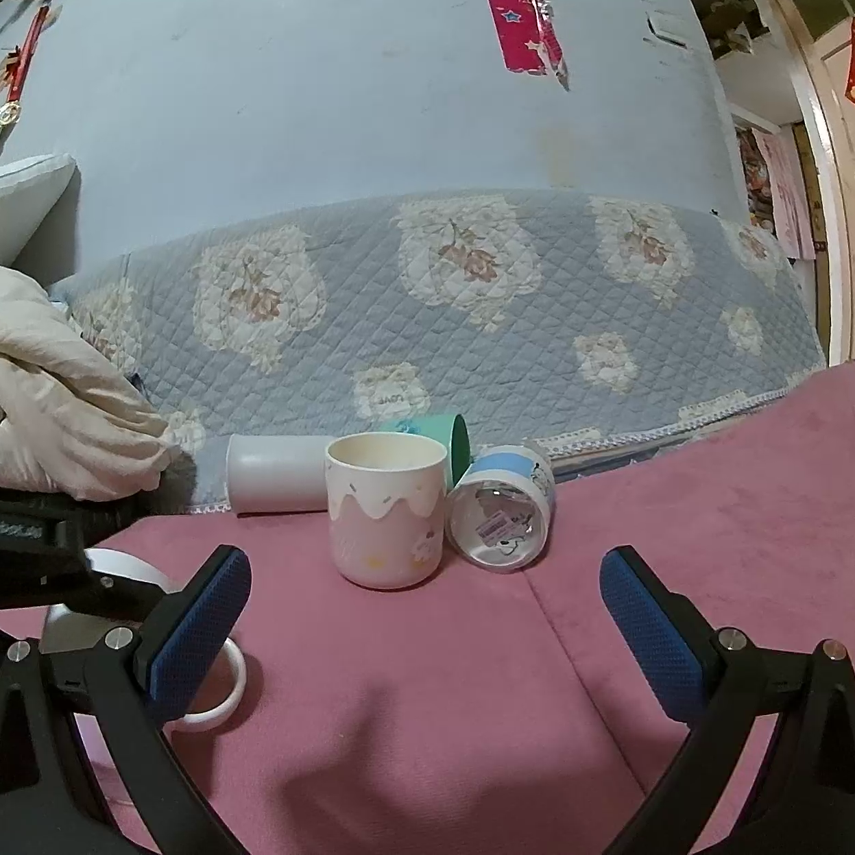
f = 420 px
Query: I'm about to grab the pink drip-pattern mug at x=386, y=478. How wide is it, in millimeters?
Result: Around 74 millimeters, I'd say.
